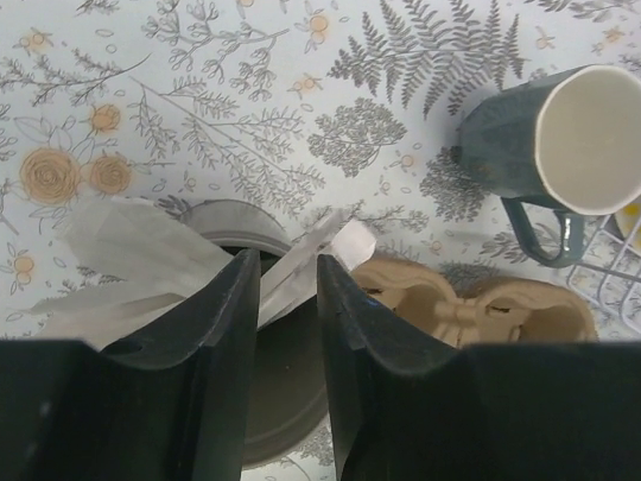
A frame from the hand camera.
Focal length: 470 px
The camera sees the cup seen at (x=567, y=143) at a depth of 0.270 m.
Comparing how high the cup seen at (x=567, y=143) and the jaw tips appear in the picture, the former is higher.
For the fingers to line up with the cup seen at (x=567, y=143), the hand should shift 0.163 m right.
